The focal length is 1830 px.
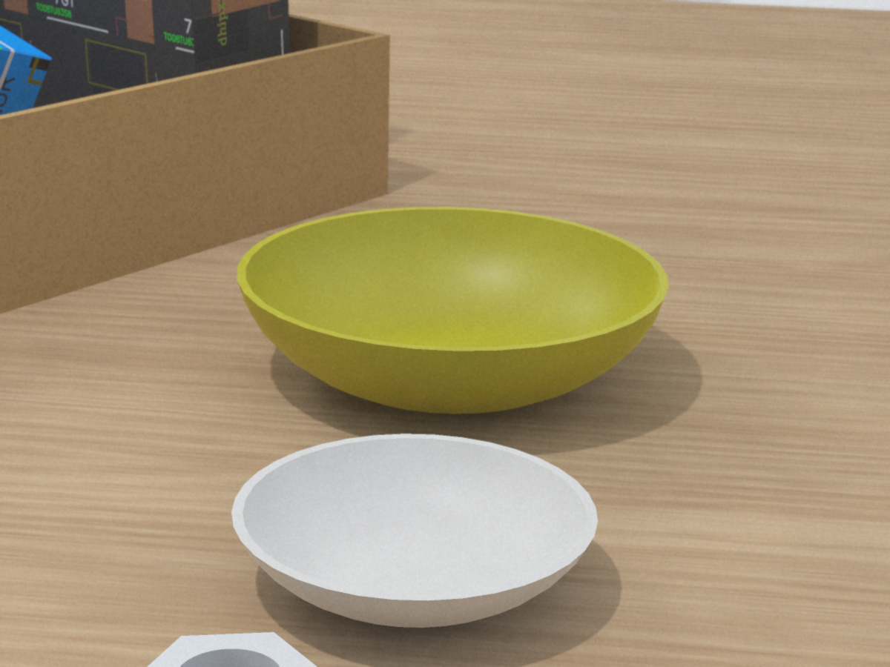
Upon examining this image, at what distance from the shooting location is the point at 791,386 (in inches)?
25.45

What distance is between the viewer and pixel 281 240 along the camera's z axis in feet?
2.185

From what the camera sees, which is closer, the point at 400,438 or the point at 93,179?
the point at 400,438

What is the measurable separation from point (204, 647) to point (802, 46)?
2.750 feet

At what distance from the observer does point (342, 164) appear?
0.822m

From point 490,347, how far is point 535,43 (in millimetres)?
630

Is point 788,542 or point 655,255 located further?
point 655,255

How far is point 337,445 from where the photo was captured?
1.766ft

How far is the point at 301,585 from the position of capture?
464mm

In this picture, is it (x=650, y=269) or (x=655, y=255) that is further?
(x=655, y=255)

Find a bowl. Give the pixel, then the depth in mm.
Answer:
(414,527), 530 mm

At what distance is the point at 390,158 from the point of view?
907 millimetres

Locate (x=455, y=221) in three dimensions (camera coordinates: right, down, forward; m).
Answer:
(0.004, -0.043, 0.701)

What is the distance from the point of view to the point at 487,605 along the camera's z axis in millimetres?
462

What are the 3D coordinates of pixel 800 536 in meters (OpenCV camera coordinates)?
(0.105, 0.060, 0.539)

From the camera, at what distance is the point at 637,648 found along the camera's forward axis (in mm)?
478

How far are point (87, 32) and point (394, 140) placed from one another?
0.593 feet
